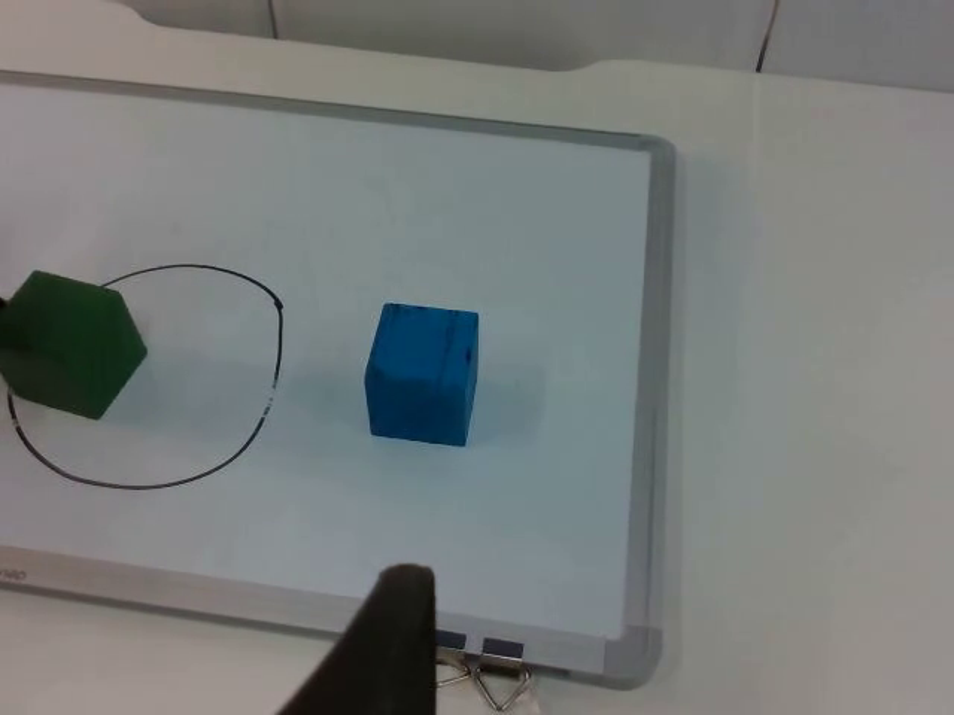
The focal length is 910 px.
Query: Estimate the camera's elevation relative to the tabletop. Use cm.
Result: 38.5 cm
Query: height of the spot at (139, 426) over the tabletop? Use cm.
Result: 0.0 cm
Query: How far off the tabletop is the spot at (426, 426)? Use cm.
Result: 2.0 cm
